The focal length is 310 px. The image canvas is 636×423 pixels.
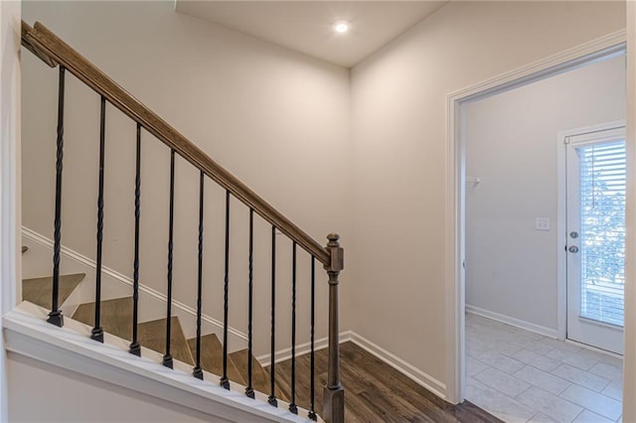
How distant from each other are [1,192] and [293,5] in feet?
6.47

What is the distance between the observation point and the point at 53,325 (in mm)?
949

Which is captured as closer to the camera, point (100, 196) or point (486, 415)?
point (100, 196)

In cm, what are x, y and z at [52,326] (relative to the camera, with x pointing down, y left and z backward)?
(35, 81, -94)

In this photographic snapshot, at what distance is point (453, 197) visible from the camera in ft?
6.74

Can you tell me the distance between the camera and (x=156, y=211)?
2.15 m

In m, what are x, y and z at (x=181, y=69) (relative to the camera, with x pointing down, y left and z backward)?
(-1.02, 0.98, -2.21)

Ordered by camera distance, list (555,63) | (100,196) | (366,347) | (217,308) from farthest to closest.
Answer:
(366,347), (217,308), (555,63), (100,196)

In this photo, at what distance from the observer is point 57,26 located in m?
1.87

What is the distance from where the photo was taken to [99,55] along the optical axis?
197 centimetres

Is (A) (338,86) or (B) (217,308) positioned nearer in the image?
(B) (217,308)

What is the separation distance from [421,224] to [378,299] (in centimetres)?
84

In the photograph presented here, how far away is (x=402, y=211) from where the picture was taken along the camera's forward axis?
246cm

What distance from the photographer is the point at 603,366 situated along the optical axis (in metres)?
2.55

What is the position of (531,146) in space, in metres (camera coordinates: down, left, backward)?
(-0.70, -2.29, -3.32)

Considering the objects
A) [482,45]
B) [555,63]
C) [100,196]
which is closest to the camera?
[100,196]

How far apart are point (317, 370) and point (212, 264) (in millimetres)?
1181

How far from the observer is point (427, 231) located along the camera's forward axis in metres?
2.24

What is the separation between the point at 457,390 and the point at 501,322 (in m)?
1.94

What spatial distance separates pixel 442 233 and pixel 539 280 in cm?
195

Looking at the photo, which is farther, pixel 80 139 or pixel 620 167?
pixel 620 167

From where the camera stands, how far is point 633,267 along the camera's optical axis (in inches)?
41.5

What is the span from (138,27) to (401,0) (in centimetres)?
177
